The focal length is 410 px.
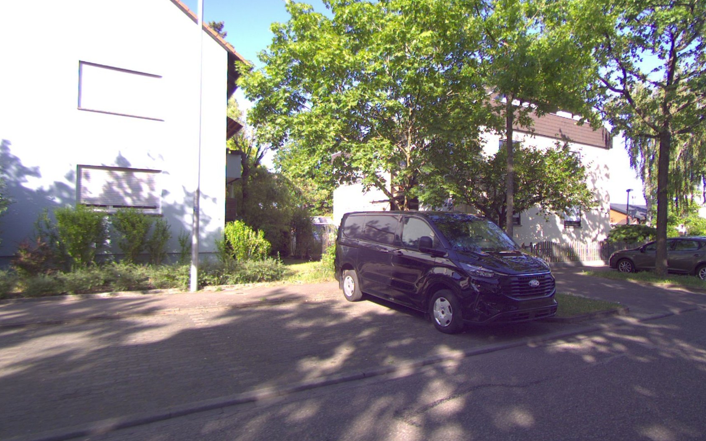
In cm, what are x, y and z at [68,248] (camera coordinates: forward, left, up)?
(1014, 699, -66)

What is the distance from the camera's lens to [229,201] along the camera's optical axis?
55.0 feet

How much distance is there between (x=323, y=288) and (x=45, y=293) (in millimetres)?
5870

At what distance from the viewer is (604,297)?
8.71 m

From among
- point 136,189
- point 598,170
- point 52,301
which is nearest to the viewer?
point 52,301

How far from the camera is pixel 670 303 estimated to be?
28.9 feet

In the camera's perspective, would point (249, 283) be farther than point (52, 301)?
Yes

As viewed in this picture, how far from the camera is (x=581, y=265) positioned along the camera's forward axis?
16.3 m

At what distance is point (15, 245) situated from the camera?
30.6 ft

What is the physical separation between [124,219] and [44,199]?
82.3 inches

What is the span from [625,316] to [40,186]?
13958 mm

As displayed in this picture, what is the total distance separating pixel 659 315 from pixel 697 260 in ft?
26.0

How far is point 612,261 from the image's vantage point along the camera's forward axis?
15.7m

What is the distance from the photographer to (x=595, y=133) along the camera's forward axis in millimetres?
23708

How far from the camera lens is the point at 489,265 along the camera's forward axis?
19.8ft

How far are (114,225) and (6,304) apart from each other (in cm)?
346

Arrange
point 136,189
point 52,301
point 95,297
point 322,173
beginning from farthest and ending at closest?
1. point 322,173
2. point 136,189
3. point 95,297
4. point 52,301

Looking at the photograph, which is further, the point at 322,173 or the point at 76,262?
the point at 322,173

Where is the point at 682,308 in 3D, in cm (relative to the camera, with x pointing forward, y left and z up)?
(843, -691, -179)

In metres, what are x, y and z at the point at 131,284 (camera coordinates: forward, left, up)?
(9.74, 5.24, -1.46)

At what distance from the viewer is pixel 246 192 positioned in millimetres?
19228

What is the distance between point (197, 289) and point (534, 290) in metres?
7.31

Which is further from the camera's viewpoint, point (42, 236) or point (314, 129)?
point (42, 236)
